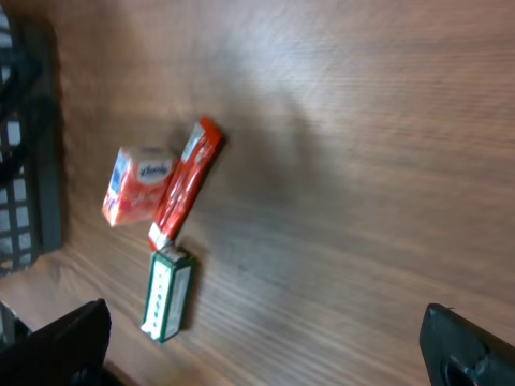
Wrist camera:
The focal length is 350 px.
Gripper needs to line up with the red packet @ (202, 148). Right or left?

left

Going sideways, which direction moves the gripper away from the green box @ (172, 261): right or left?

right

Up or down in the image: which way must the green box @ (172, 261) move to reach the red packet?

up

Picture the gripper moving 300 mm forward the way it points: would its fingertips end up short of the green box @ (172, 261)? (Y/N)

N

